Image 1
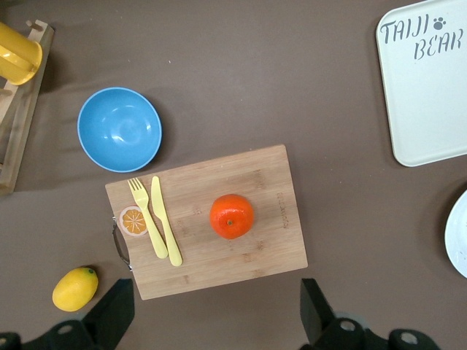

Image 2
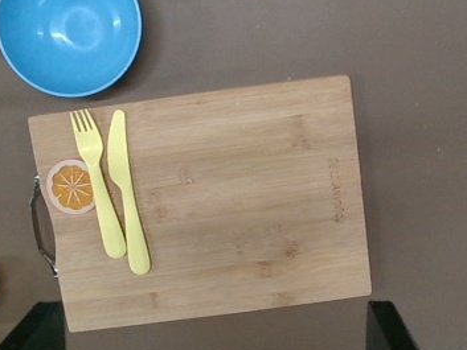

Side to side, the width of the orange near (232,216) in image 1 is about 7.4 cm.
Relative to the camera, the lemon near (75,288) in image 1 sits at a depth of 50.6 cm.
